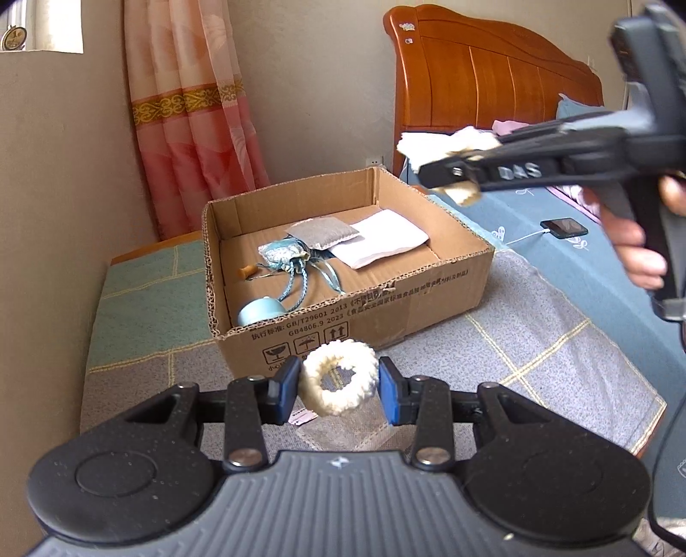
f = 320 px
How far into the scene is point (447, 57), counting from the camera? Give it in inches. Answer in a sentence.
Answer: The distance between the lens and point (447, 57) is 39.2 inches.
Point (534, 213) from point (348, 265), distance? Give it in inches. Answer in a sentence.
Answer: The vector from point (534, 213) to point (348, 265) has a length of 26.6 inches.
How far does point (409, 168) lie from the point of view of this shot? Give it in inches. Answer in a sentence.
Answer: The distance between the lens and point (409, 168) is 46.3 inches.
What is the depth value of point (538, 214)? Give it in inches. Answer in a sentence.
Answer: Point (538, 214) lies at roughly 28.9 inches from the camera.
how far point (329, 393) from point (409, 168)
Give it in inches. Answer in a sentence.
Answer: The vector from point (329, 393) to point (409, 168) has a length of 47.1 inches.
Guess how far point (200, 311) is from the lens. Give it in inches. Answer in a sentence.
Answer: Point (200, 311) sits 13.0 inches from the camera.
